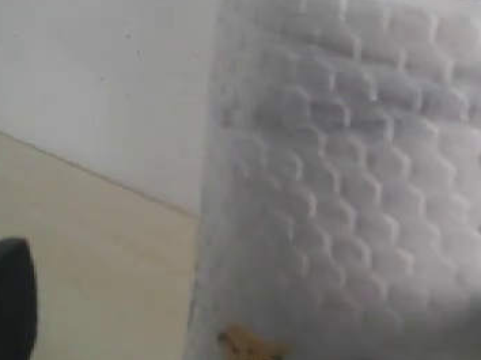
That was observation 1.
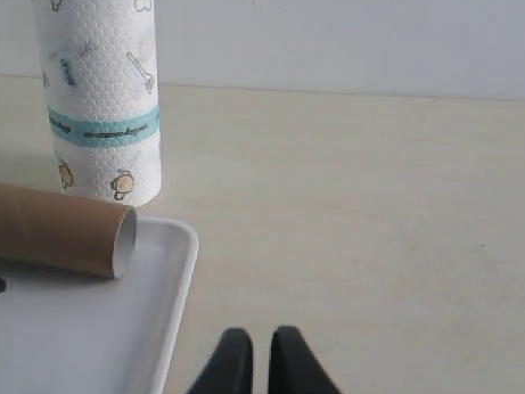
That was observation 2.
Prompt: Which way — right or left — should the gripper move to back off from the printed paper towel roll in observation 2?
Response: right

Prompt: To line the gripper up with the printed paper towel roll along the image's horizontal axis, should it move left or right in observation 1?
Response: right

